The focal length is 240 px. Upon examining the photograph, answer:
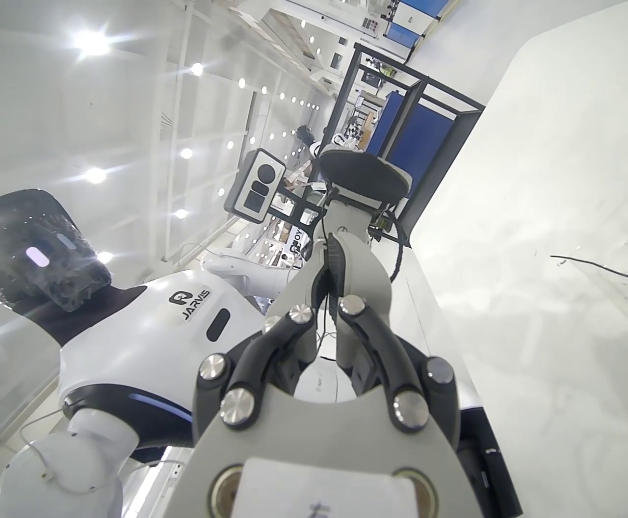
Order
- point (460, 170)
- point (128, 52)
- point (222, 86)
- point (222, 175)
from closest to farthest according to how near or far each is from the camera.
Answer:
point (460, 170) → point (128, 52) → point (222, 86) → point (222, 175)

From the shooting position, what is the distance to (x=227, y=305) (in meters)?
0.450

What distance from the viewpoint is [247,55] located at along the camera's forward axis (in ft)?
15.734

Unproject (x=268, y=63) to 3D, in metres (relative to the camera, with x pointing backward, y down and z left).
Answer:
(-5.496, -4.575, 1.088)

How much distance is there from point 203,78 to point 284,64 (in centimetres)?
274.2

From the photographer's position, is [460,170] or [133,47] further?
[133,47]

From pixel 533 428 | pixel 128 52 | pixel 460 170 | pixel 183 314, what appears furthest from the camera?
pixel 128 52

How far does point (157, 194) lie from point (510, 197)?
5122 millimetres

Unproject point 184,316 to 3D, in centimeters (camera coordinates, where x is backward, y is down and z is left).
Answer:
(-37.5, 10.5, 20.7)

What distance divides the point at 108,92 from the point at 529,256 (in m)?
4.387

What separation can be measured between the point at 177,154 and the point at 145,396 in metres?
5.046

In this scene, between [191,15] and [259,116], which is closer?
[191,15]

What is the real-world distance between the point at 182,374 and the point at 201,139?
5.399 metres

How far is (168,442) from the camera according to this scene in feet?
1.121

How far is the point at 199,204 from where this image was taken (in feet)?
17.922

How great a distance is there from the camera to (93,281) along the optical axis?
39.9 centimetres

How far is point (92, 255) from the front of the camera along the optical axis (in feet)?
1.349

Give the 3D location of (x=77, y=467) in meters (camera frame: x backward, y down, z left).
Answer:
(-0.233, 0.252, 0.275)

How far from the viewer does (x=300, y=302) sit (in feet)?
0.297

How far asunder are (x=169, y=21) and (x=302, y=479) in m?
4.918

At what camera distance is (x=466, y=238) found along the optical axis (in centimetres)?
48.3

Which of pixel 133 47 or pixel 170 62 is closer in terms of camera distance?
pixel 133 47

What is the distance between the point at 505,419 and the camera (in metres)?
0.273
